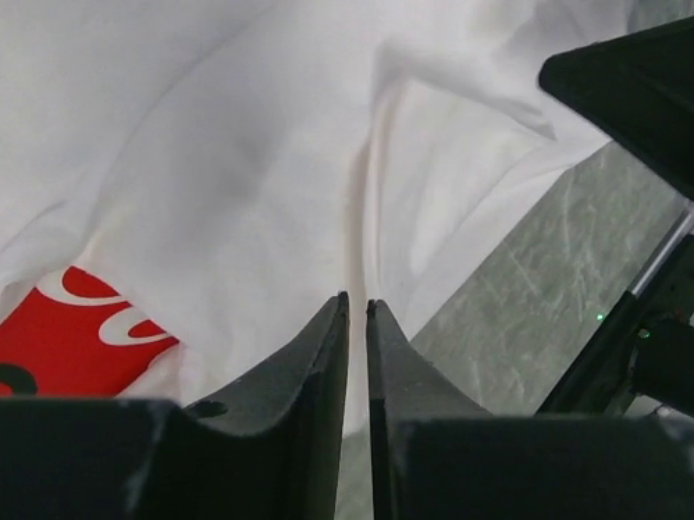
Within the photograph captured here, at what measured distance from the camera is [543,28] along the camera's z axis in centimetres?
27.7

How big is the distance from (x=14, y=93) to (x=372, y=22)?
0.436 ft

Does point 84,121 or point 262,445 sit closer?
point 262,445

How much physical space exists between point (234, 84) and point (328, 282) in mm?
95

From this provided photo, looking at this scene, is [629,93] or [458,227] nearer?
[629,93]

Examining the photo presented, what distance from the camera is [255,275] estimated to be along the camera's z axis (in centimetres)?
22.7

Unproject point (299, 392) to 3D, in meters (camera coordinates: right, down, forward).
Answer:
(-0.007, 0.020, 0.083)

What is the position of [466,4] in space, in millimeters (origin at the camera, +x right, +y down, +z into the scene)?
(56, -119, 246)

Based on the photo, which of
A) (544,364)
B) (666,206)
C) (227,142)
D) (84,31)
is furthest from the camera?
(666,206)

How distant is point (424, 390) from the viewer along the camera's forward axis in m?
0.085

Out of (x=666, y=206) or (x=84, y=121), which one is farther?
(x=666, y=206)

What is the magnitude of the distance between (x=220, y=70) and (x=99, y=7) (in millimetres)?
42

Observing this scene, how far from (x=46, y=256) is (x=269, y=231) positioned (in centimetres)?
7.9

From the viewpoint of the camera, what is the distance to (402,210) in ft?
0.849

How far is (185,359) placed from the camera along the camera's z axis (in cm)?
22.0

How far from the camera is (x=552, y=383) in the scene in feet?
1.229

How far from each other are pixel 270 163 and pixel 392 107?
0.063m

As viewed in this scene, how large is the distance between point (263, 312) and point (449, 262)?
10.5 centimetres

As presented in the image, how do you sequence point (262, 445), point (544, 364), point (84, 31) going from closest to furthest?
point (262, 445)
point (84, 31)
point (544, 364)

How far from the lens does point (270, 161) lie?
0.711 ft

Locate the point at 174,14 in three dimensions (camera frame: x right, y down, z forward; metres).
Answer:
(-0.058, -0.083, 0.183)

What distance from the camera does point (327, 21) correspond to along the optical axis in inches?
8.35

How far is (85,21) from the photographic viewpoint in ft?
0.560
